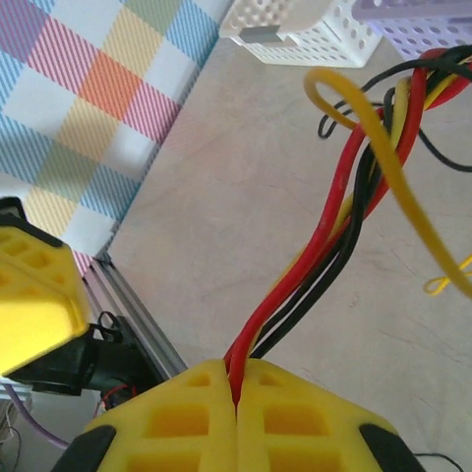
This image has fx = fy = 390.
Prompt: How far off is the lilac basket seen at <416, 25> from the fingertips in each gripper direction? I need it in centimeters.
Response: Looks like 13.7 centimeters right, 8.9 centimeters up and 26.1 centimeters forward.

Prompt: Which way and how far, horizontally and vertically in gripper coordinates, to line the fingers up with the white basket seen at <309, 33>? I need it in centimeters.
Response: The sideways and vertical offset from the gripper's axis to the white basket seen at <309, 33> is 7.6 centimeters right and 8.5 centimeters up.

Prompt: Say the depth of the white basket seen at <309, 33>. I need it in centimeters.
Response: Estimated at 38.2 centimeters.

